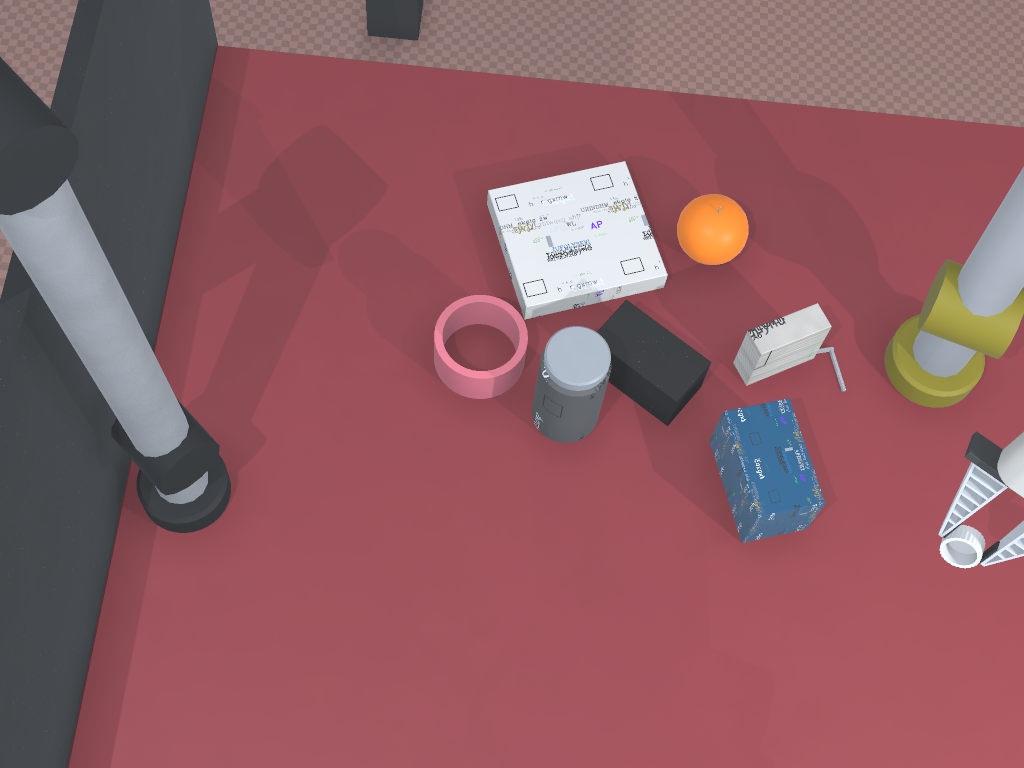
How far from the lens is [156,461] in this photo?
1233 mm

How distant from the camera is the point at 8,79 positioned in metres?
0.801

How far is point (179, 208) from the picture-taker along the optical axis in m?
1.509

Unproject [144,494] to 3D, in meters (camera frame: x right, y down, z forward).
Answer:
(-0.341, 0.103, 1.344)

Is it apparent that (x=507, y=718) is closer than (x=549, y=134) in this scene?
Yes

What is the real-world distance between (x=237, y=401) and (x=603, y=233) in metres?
0.411

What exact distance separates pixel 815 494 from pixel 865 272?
1.000ft

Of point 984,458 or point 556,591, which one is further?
point 556,591

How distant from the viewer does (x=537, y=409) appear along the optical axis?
4.578 ft

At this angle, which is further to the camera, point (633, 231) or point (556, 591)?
point (633, 231)

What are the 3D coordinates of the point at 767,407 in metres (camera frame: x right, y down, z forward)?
(0.243, 0.022, 1.375)

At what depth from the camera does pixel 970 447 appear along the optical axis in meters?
0.975

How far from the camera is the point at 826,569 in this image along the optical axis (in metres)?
1.388

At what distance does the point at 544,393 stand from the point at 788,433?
0.768ft

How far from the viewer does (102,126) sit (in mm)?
1195

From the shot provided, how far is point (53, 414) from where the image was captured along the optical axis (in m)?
1.137

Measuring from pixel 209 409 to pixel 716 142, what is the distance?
24.41 inches
